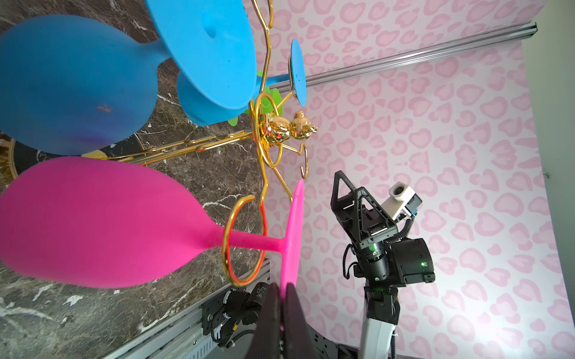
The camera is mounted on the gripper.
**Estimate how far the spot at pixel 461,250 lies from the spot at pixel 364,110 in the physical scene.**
57.9 cm

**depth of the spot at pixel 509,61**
68.0 cm

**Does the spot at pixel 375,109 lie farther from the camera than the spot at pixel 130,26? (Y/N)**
Y

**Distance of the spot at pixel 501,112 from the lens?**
67.8 cm

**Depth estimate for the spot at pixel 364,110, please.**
82.8 cm

